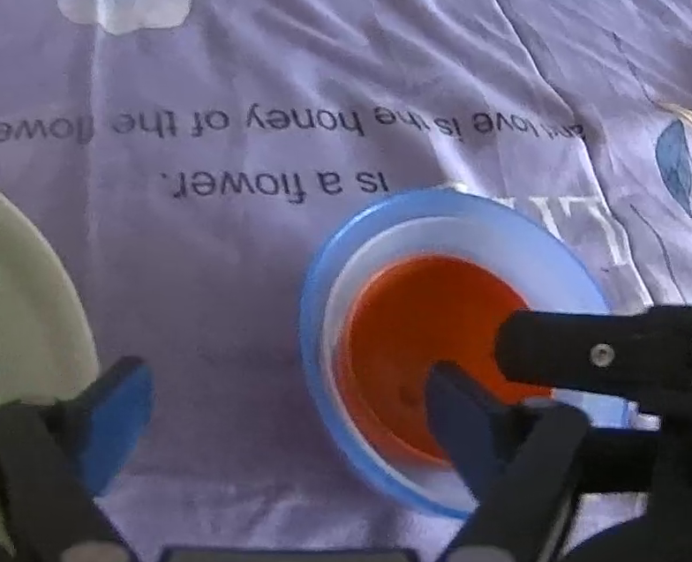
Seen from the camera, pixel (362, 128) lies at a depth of 10.8 in.
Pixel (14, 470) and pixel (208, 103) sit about 8.1 in from each other.
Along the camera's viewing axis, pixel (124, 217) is 8.7 in out.
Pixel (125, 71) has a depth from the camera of 10.1 in.
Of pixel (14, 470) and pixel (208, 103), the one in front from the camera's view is pixel (14, 470).
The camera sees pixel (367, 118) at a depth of 10.9 in.
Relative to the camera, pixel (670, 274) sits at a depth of 11.3 in.
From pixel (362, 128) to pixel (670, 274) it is 6.4 in.
